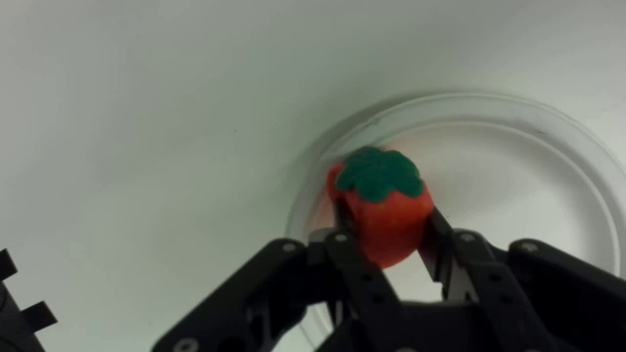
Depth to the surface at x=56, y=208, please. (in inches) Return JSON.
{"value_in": 9.2}

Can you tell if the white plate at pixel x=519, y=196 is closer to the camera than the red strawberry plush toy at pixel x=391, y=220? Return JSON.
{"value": false}

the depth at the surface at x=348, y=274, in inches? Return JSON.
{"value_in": 3.9}

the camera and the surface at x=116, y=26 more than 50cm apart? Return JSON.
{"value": false}

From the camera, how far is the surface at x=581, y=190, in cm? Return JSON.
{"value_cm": 17.7}

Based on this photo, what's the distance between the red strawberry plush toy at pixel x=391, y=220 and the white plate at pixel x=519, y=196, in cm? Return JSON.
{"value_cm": 8.0}

